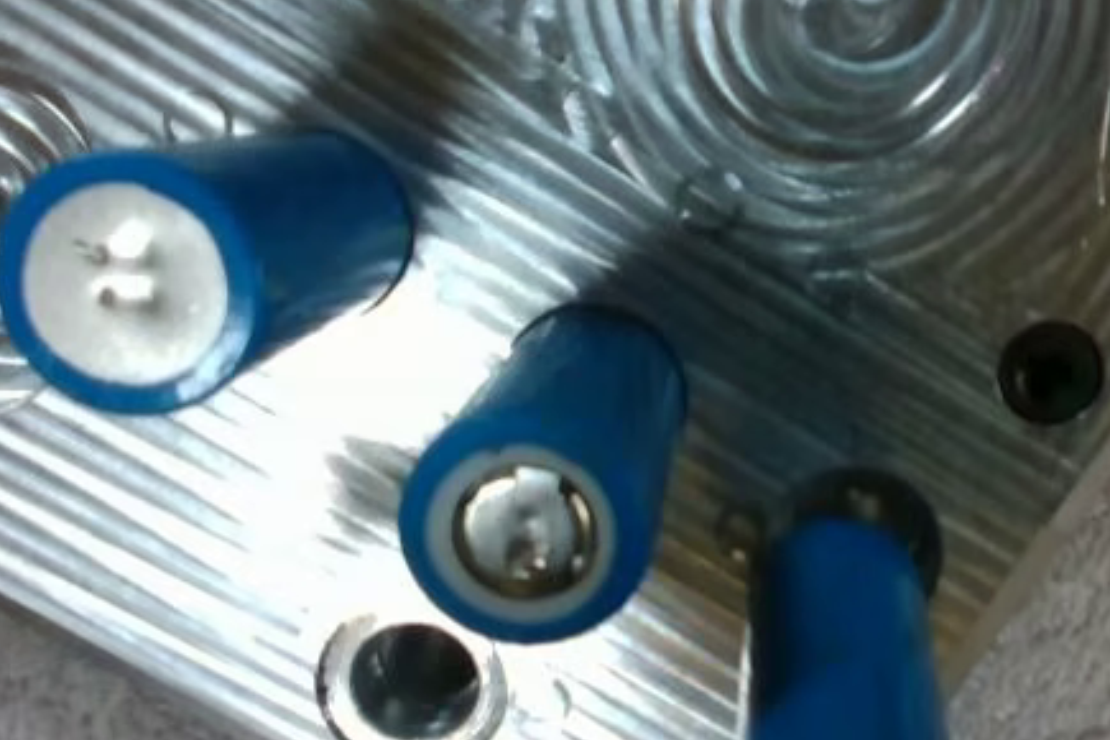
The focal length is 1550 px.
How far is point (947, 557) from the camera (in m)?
0.157
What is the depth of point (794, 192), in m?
0.147
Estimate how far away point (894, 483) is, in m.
0.155
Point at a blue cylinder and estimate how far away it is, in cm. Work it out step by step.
Location: (159, 269)
Edge pixels: (193, 146), (217, 390)
Size in pixels = sqrt((217 - 193)**2 + (390 - 146)**2) = 245 px
Physical size ~ 1.7 cm
Distance from the camera = focal length * physical size / size in pixels = 1550 * 1.7 / 245 = 10.8 cm
